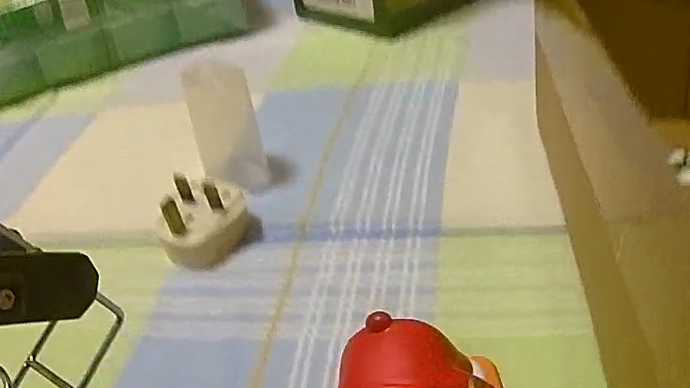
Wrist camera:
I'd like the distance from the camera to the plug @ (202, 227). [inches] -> roughly 15 in
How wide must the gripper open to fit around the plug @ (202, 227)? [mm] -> roughly 49 mm
